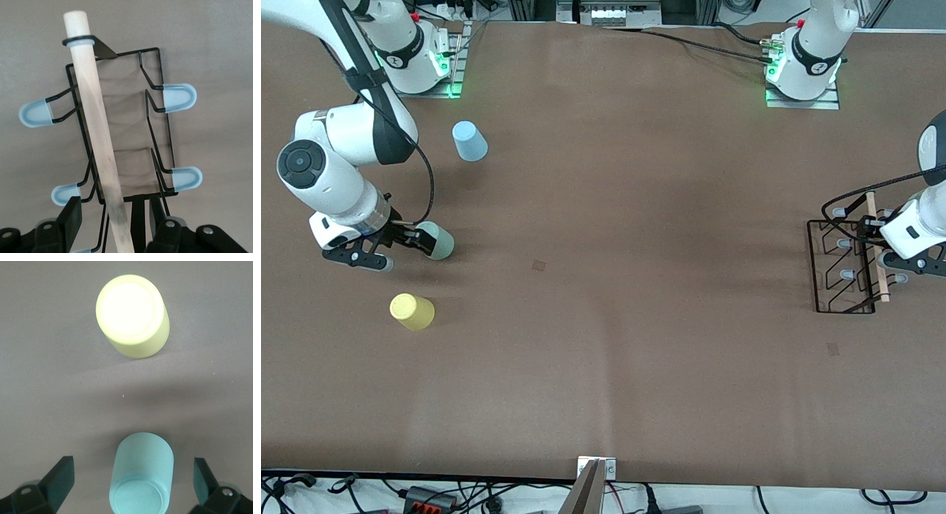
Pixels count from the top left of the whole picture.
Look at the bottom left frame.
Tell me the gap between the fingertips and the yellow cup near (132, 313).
Close to 12 centimeters.

